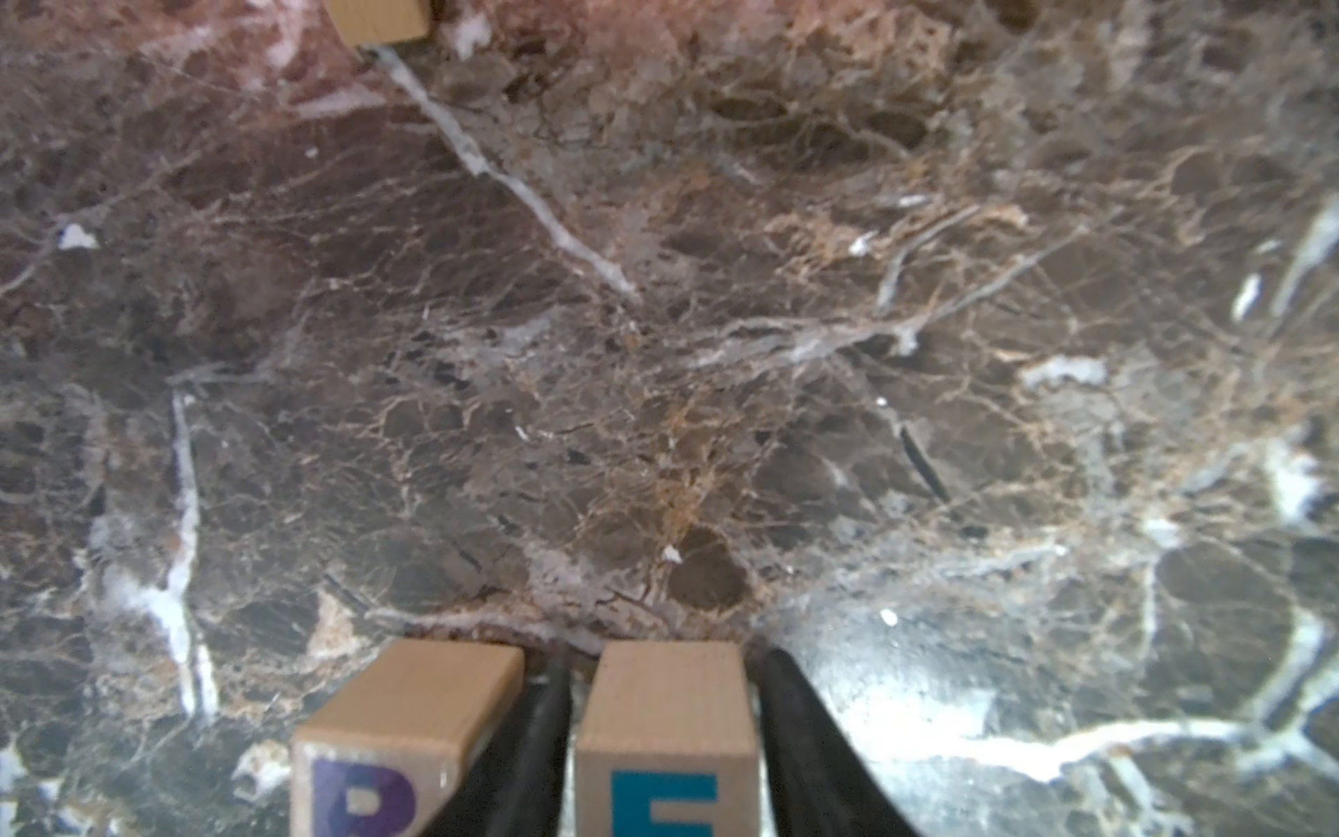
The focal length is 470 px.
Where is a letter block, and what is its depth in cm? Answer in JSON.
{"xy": [667, 739], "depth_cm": 7.2}
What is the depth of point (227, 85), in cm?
10.3
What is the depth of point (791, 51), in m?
0.094
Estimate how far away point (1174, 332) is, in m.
0.090
